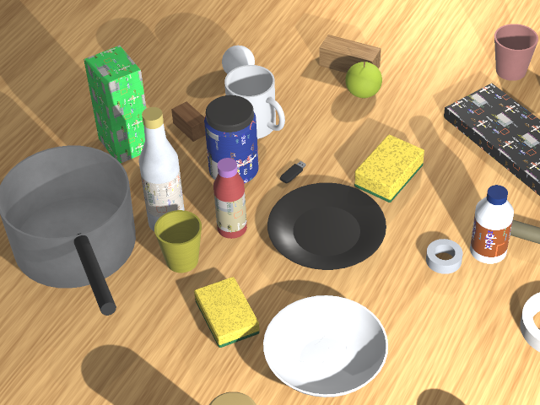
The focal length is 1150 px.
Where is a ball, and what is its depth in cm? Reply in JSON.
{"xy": [237, 57], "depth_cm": 204.8}
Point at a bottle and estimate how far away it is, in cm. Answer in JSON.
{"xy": [159, 169], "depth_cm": 172.8}
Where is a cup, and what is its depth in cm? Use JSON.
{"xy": [514, 51], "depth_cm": 200.3}
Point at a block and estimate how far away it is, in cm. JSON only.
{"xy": [346, 53], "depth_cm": 206.5}
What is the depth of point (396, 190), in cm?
186.4
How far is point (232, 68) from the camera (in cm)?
205.4
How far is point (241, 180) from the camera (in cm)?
175.9
